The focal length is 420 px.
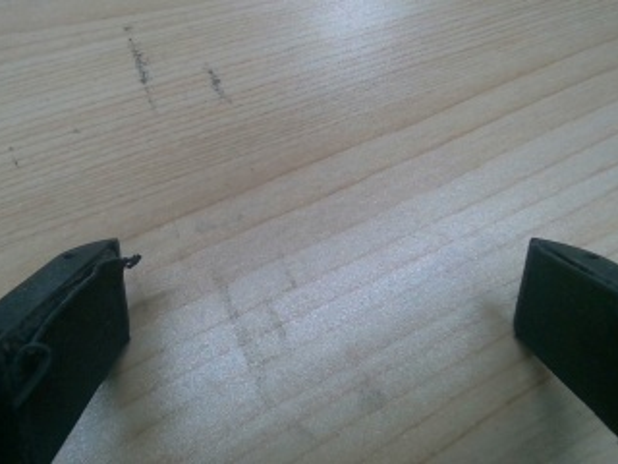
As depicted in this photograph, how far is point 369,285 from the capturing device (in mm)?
106

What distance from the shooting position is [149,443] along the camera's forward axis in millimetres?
87

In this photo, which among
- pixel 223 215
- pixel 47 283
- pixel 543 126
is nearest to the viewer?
pixel 47 283

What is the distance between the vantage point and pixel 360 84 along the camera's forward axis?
13.6 centimetres

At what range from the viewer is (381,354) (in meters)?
0.099

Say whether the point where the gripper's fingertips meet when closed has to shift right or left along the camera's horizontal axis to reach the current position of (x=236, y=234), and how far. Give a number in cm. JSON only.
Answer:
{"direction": "left", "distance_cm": 1.9}

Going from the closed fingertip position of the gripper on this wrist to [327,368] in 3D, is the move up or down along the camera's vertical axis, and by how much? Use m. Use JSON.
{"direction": "down", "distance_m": 0.024}

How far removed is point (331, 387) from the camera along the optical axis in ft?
0.310

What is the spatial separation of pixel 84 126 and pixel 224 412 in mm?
93

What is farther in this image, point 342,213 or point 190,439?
point 342,213

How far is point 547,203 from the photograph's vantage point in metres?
0.121

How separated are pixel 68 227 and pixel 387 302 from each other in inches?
3.37

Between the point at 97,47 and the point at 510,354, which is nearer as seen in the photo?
the point at 510,354

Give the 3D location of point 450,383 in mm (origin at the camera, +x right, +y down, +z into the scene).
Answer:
(32, 34, 97)

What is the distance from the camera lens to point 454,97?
13.6 centimetres

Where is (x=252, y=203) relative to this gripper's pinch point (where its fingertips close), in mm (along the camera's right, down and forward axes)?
(-16, -15, 0)

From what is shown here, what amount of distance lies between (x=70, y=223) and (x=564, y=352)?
117 millimetres

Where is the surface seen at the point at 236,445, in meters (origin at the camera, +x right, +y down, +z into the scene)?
(-0.015, 0.045, 0.088)

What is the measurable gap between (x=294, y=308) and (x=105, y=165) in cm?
6.9

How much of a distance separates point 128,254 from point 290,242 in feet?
0.139

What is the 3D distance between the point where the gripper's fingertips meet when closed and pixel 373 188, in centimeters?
2.7

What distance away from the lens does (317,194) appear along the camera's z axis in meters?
0.117

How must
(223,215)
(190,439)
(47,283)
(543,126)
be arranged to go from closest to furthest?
(47,283) < (190,439) < (223,215) < (543,126)

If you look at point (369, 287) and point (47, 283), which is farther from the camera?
point (369, 287)

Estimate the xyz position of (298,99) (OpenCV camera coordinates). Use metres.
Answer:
(-0.004, -0.042, 0.132)

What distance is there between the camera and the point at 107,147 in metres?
0.119
